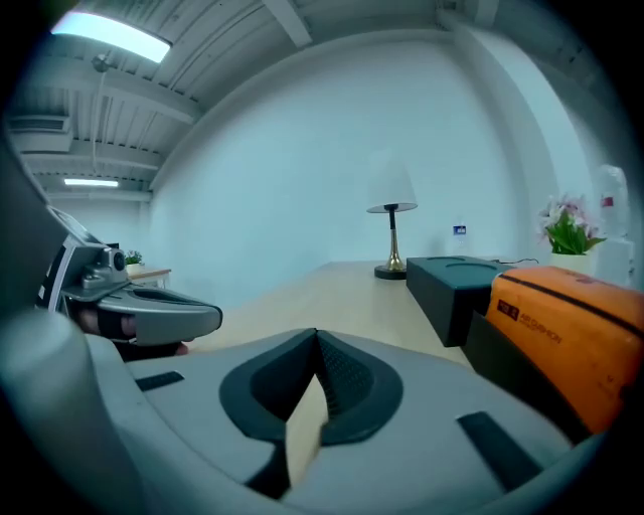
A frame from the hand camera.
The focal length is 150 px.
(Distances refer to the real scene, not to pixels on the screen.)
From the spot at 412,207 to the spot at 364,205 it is 404 millimeters.
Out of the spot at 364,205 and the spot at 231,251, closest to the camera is the spot at 364,205.
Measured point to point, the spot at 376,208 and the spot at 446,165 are 614 millimeters apart.
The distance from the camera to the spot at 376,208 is 435 millimeters.
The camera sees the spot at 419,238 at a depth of 707 millimeters.
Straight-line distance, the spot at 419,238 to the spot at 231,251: 1283 millimeters.
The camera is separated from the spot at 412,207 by 408 millimeters.
